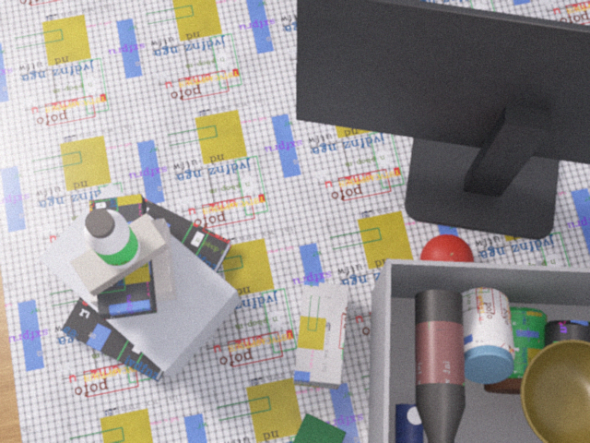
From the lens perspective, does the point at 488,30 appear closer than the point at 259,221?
Yes

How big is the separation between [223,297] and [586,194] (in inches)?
22.40

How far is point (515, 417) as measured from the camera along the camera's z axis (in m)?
1.244

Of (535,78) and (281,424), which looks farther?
(281,424)

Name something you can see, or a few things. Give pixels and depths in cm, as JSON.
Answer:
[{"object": "bottle", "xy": [112, 238], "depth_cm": 96.6}, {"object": "jar", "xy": [487, 336], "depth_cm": 110.6}]

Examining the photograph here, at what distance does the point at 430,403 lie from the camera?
1062 millimetres

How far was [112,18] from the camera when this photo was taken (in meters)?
1.408

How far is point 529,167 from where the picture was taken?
1.334 m

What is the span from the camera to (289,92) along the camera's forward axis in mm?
1375

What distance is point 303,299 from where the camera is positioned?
1.207 meters

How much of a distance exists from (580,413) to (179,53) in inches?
30.76

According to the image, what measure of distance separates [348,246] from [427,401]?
31.3 centimetres

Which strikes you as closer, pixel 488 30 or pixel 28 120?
pixel 488 30

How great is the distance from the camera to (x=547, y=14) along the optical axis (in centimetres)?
141.2

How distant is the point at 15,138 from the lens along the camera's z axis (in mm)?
1355

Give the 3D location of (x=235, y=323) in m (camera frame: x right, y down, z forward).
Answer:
(-0.085, 0.146, 1.281)

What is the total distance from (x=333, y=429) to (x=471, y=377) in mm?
210

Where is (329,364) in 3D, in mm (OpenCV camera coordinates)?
(46, 188, 1185)
